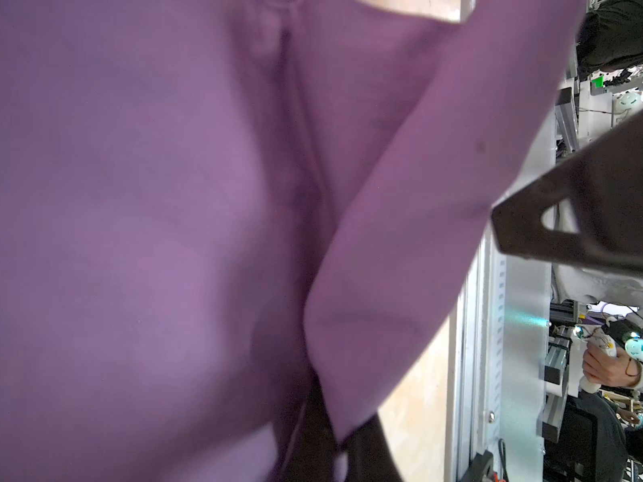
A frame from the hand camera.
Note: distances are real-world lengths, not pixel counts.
The point at column 364, row 386 and the point at column 117, row 160 sit about 8 centimeters from each other.
The depth at the point at column 494, row 435 is 27 centimeters.
The distance between the lens and the point at column 431, row 439 is 17 centimeters.
From the lens, the point at column 386, row 403 is about 13 centimeters away.
Measured from the camera, the closer of the point at column 402, row 460 and the point at column 16, row 123 is the point at column 16, row 123.
Looking through the camera, the point at column 364, row 386 is about 8 centimeters away.
